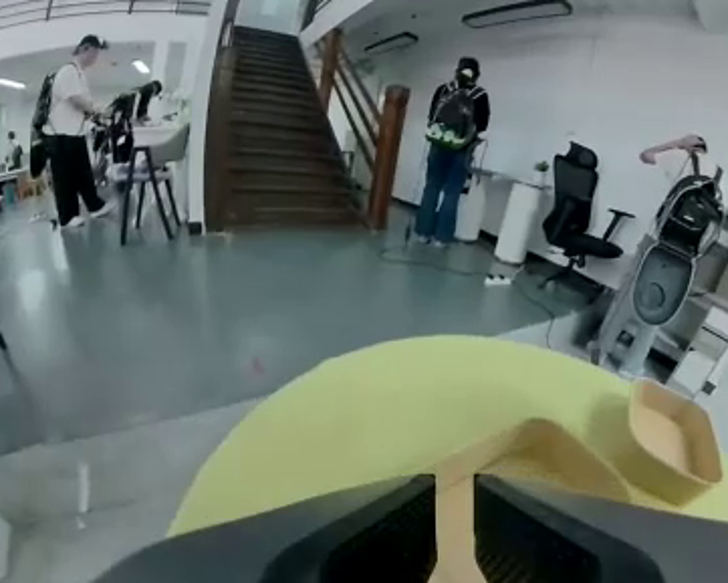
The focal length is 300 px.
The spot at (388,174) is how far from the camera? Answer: approx. 2575 mm
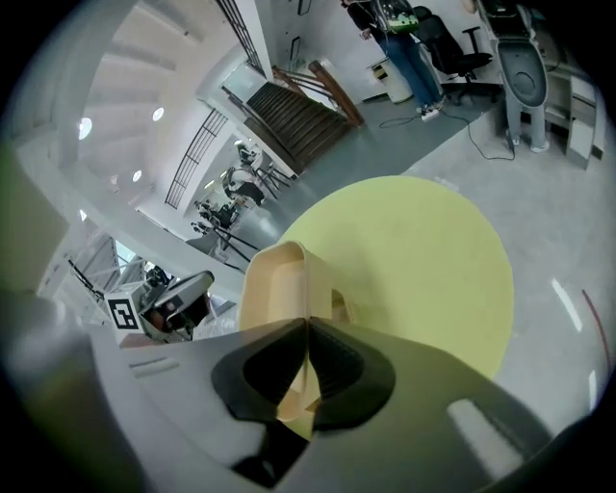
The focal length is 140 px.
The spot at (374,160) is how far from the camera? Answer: approx. 1140 mm
